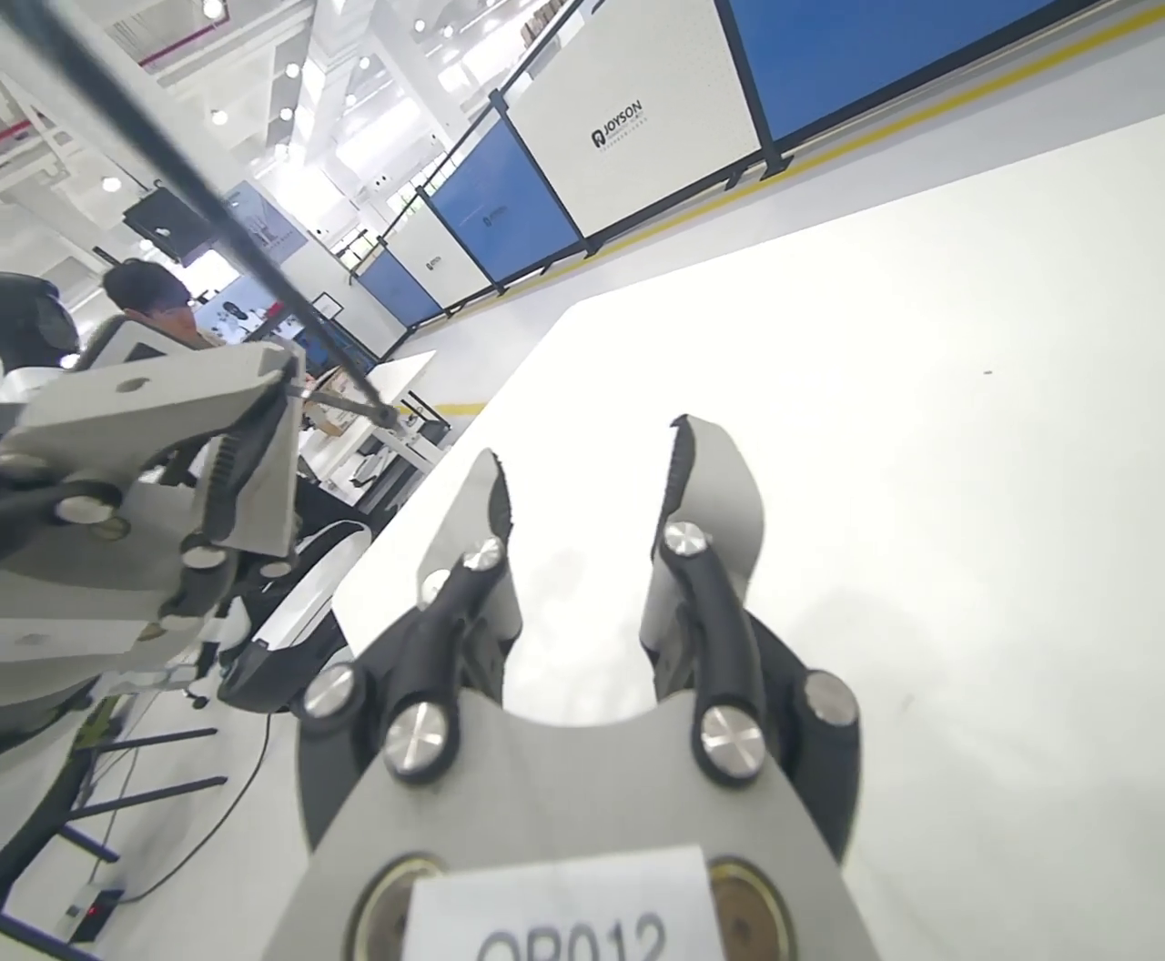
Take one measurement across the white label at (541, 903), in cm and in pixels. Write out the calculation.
Real span: about 3.3 cm
Edges: (410, 903), (712, 903)
Span in pixels = 712 - 410 = 302 px
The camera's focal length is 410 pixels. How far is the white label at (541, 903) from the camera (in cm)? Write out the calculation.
Depth = focal length * real span / span in pixels = 410 * 3.3 / 302 = 4.5 cm
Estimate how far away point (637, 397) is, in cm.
40.7
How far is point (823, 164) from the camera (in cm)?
170.8
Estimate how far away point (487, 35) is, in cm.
411.5
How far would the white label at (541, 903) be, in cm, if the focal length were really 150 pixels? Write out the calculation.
Depth = focal length * real span / span in pixels = 150 * 3.3 / 302 = 1.6 cm
